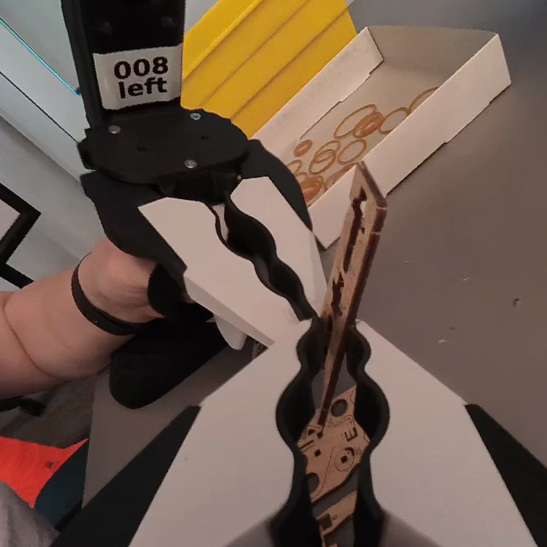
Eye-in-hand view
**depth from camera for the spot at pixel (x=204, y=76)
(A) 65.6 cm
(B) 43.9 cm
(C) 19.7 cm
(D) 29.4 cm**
B

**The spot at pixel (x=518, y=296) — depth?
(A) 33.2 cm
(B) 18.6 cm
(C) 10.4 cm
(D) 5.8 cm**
B

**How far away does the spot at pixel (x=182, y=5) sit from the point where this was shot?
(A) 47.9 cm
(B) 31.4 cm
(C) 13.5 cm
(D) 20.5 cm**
D

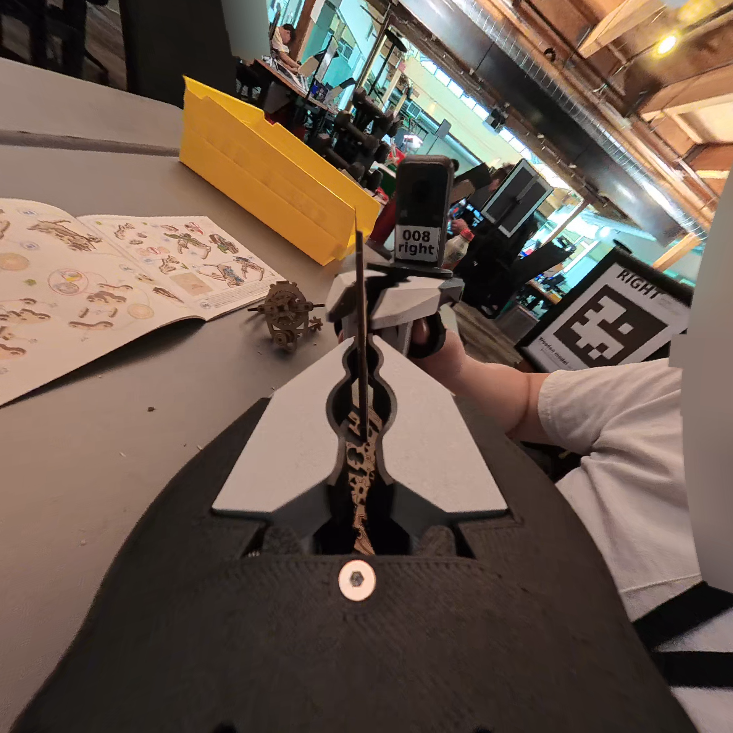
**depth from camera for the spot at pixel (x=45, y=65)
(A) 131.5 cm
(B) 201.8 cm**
A

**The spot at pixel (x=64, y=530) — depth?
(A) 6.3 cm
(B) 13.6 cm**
B

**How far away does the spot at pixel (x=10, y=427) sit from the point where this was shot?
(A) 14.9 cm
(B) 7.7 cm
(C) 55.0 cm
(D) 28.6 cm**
A

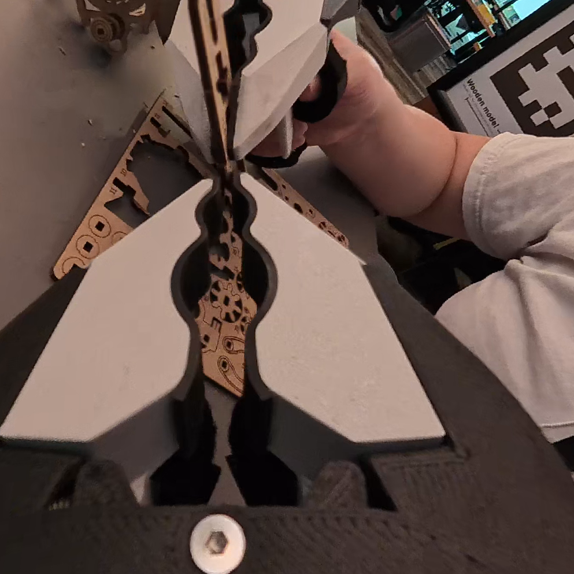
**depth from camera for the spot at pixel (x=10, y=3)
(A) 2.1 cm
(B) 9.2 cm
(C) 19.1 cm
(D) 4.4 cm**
C

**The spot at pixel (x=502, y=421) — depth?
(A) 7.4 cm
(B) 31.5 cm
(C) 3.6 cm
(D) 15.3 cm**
A

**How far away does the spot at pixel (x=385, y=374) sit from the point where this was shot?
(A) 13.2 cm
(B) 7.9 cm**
B

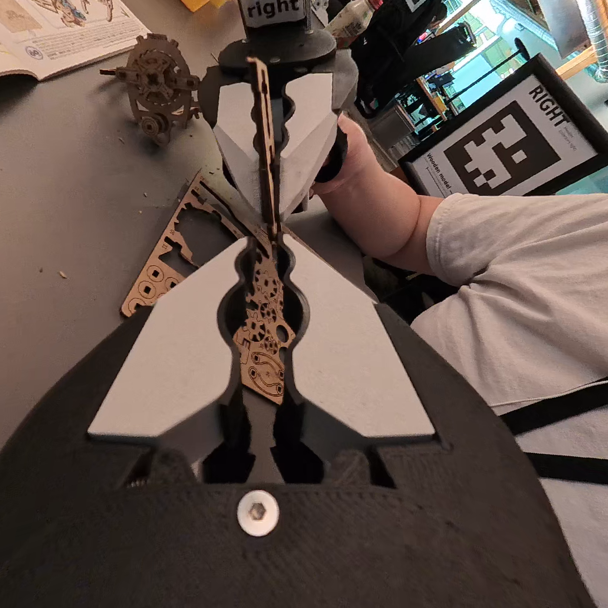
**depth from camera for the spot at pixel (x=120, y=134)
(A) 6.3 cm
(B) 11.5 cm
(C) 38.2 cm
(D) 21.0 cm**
D

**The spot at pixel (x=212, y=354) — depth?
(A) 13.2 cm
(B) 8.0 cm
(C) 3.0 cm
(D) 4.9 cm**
B

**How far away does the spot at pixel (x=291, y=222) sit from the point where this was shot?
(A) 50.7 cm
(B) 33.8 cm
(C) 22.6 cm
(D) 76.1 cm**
B

